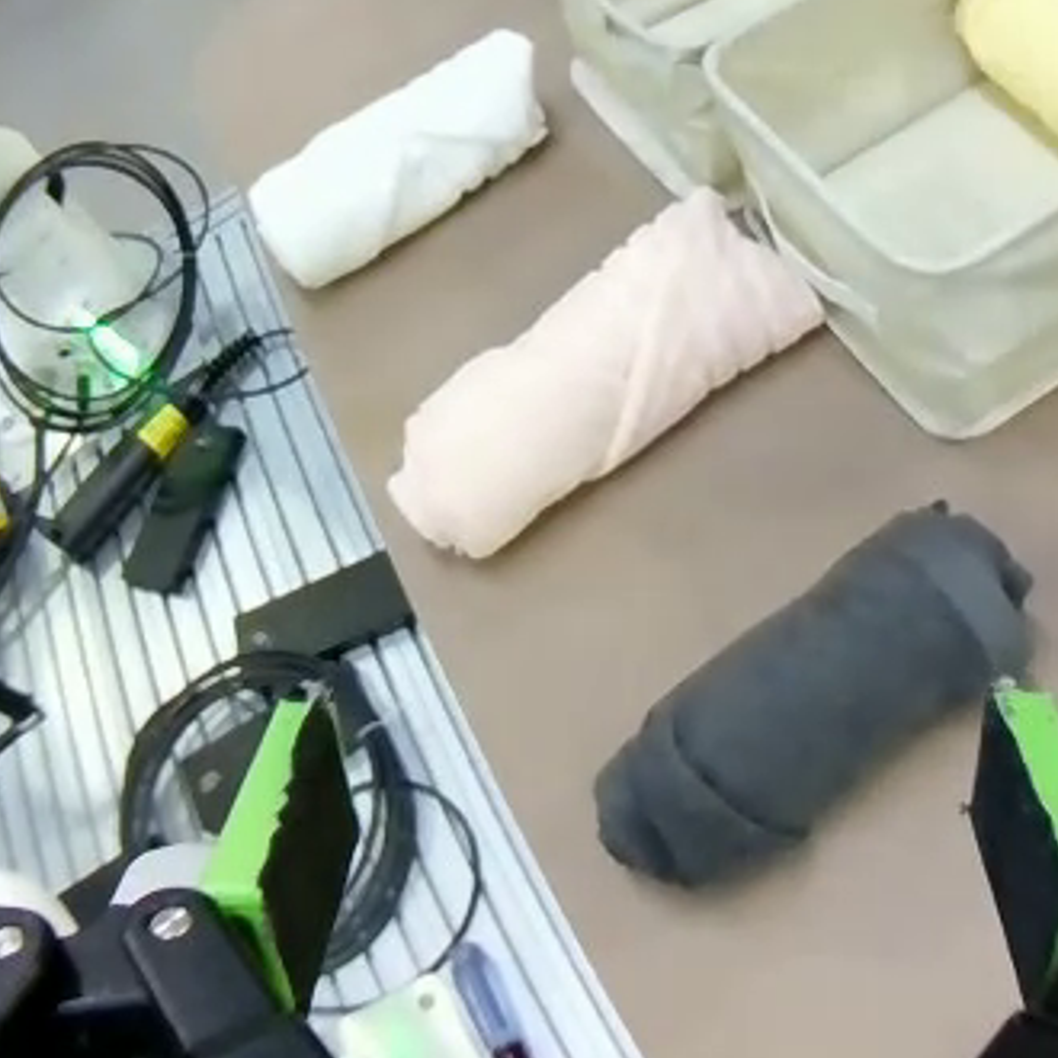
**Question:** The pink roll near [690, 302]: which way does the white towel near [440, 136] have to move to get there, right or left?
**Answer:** Right.

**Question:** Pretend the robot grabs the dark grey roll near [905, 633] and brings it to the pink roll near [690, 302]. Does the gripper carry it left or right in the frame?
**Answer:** Left.

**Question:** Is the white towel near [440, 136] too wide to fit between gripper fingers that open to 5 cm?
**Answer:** Yes.

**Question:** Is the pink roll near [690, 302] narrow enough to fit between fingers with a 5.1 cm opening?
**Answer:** No.

